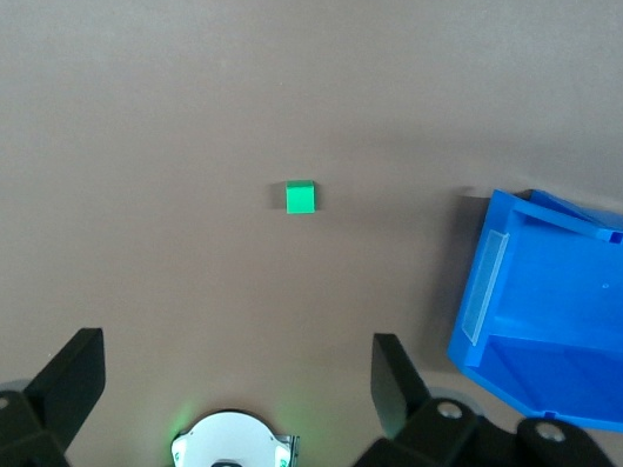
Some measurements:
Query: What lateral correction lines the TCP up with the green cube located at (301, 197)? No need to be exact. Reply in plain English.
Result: Around 53 millimetres to the right.
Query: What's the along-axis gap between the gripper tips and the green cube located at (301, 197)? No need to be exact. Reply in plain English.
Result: 418 millimetres more.
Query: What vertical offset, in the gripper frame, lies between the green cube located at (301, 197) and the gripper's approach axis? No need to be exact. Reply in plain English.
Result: Around 16 millimetres up, I think.
